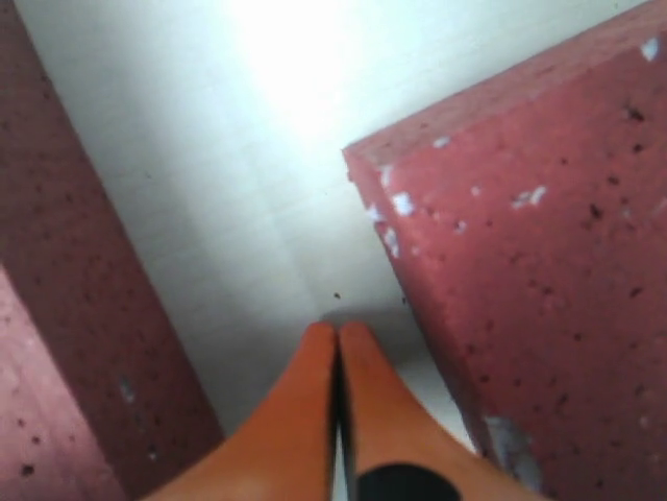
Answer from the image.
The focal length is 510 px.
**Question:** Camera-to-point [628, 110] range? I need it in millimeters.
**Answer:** About 79 millimetres

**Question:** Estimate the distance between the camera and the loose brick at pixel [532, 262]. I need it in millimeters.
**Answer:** About 83 millimetres

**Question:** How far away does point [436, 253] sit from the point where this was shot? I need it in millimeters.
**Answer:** About 81 millimetres

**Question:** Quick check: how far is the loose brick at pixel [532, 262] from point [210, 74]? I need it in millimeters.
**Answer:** About 77 millimetres

